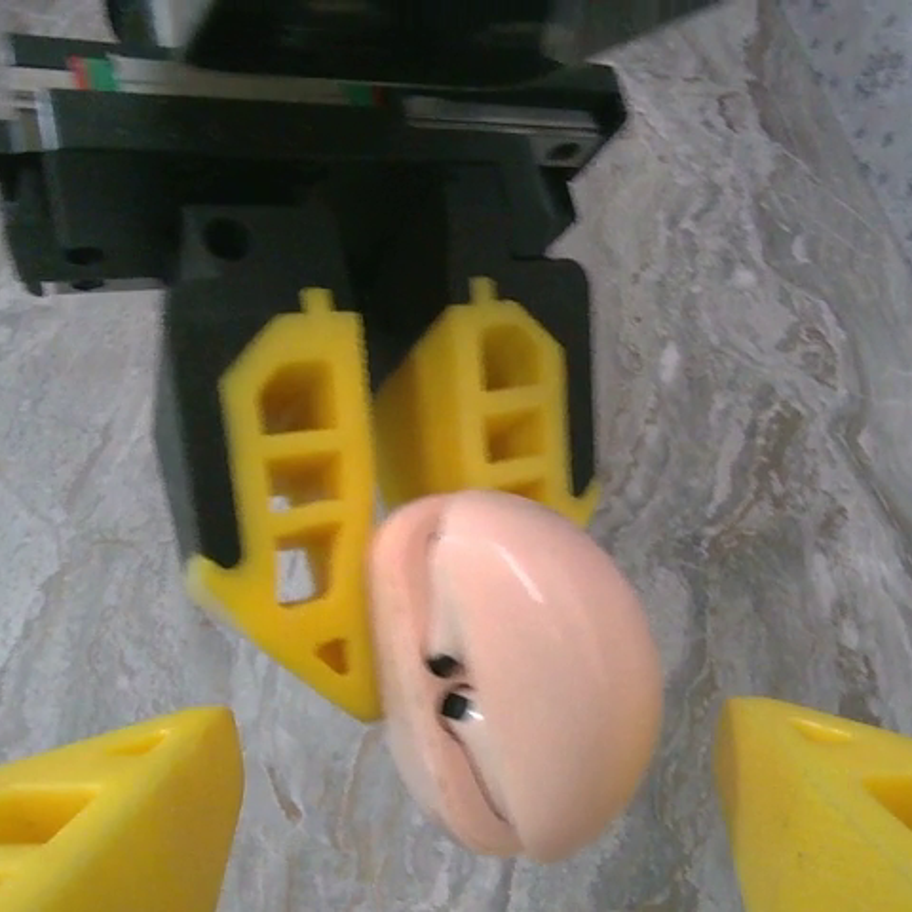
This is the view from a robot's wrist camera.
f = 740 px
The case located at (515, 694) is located 0.008 metres from the end effector's fingertips.
